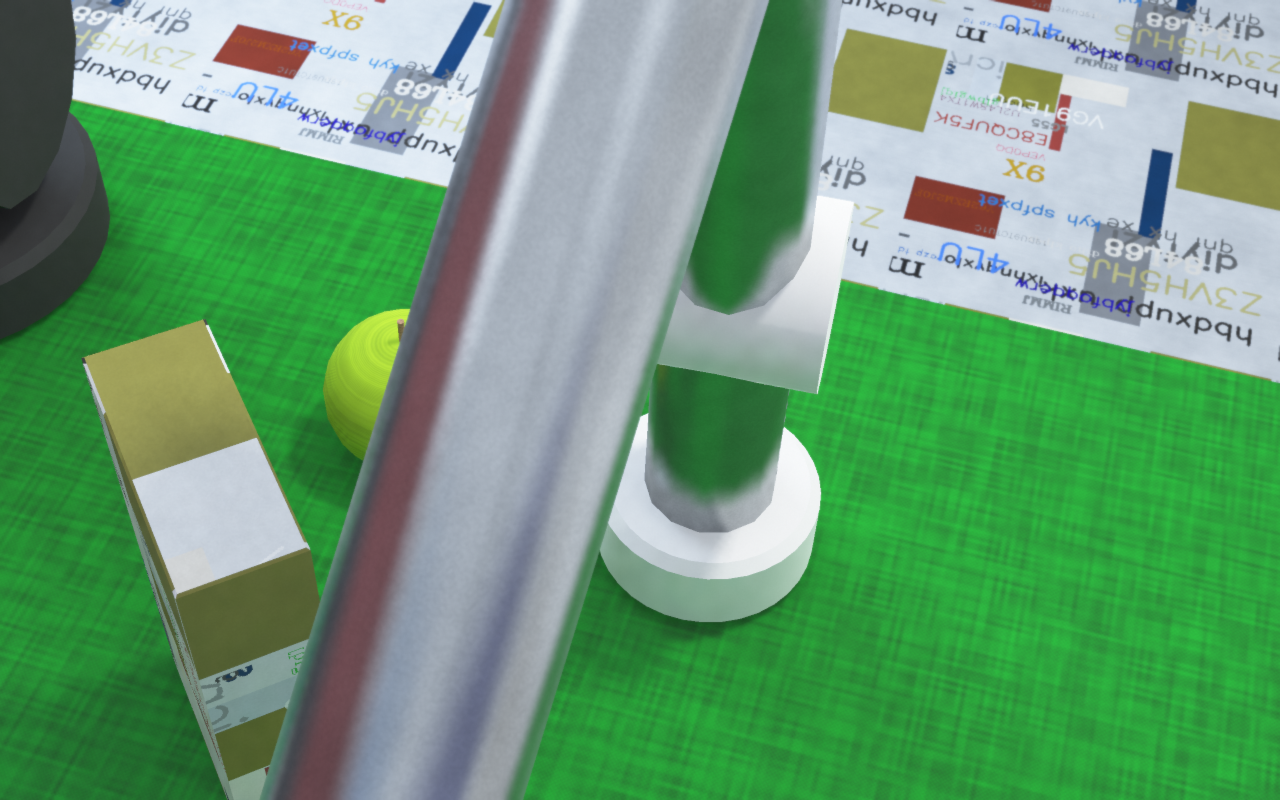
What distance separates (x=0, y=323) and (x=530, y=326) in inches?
18.21

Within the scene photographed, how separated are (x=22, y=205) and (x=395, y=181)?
155 mm

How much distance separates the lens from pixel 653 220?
1.044 ft

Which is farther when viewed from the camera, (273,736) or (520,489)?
(273,736)

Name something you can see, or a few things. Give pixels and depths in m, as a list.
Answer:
- box (210, 540): 0.470 m

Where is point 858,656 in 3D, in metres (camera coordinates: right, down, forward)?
(0.077, 0.091, 0.642)

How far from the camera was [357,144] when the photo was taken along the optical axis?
1720mm

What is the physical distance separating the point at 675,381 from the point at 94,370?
0.587 ft

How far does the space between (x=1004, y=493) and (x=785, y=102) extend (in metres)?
0.286

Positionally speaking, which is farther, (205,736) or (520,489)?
(205,736)

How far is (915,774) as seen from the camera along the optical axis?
61.4 centimetres

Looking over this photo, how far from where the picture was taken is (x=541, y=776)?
1.996ft

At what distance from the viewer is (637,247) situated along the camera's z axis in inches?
12.48

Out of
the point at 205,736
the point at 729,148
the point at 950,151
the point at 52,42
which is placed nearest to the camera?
the point at 729,148

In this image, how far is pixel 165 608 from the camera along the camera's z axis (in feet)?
1.783

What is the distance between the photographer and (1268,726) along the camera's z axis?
630 millimetres

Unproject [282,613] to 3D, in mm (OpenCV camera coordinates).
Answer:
(-95, 57, 484)

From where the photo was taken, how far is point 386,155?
1.712 metres
